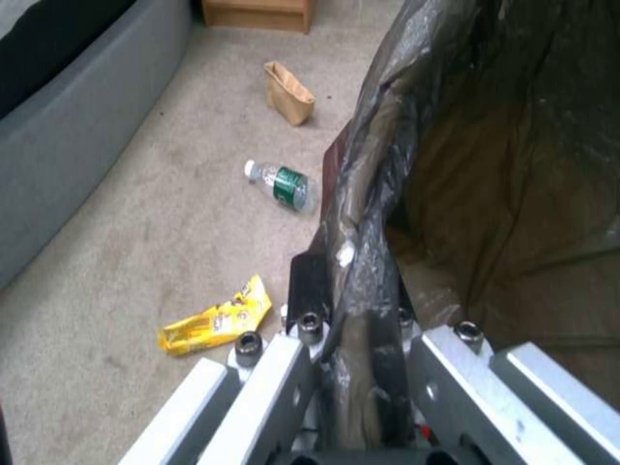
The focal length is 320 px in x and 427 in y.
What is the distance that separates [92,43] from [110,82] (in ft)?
0.22

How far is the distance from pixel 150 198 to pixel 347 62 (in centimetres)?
67.1

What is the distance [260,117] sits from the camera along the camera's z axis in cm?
86.9

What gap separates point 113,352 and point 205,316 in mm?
170

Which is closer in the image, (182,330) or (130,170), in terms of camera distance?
(182,330)

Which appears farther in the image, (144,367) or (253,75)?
(253,75)

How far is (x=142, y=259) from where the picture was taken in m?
0.64

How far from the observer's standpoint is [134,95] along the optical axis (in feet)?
2.66

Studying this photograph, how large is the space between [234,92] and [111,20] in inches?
12.52

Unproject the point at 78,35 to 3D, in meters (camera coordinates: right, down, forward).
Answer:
(-0.489, -0.320, 0.666)

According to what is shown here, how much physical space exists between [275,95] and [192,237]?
38.6 cm

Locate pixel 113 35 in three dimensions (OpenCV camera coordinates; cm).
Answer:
(-45.7, -35.3, 73.6)

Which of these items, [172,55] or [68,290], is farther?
[172,55]

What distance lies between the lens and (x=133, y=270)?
624 mm

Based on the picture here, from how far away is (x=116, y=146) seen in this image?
2.543 ft

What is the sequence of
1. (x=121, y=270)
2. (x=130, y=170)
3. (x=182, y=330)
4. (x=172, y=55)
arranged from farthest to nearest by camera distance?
(x=172, y=55) > (x=130, y=170) > (x=121, y=270) > (x=182, y=330)

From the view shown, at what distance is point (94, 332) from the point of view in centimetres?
55.5

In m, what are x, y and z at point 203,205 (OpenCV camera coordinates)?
(-0.236, -0.052, 0.709)

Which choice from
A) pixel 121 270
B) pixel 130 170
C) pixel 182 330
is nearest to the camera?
pixel 182 330

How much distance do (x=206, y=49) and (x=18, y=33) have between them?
570mm

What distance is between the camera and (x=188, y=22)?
1027 mm

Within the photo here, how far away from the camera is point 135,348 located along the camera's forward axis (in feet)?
1.77

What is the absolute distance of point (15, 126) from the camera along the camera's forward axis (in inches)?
22.24
